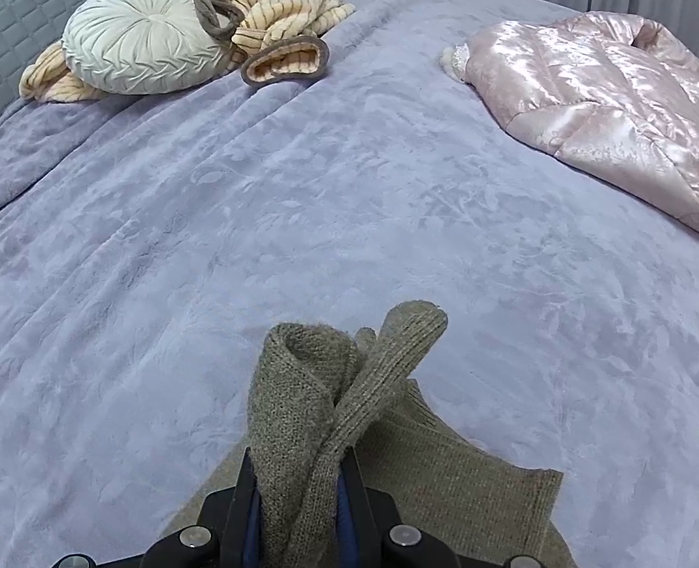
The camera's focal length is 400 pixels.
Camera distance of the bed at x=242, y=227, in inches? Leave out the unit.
15

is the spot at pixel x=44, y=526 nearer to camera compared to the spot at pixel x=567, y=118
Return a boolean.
True

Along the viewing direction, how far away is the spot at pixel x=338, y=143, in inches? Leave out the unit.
18

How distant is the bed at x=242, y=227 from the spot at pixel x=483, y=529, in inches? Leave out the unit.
13

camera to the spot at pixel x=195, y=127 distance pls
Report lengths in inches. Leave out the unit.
22

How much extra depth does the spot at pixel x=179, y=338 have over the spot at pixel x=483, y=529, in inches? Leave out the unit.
5

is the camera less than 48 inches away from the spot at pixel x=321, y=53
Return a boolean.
True

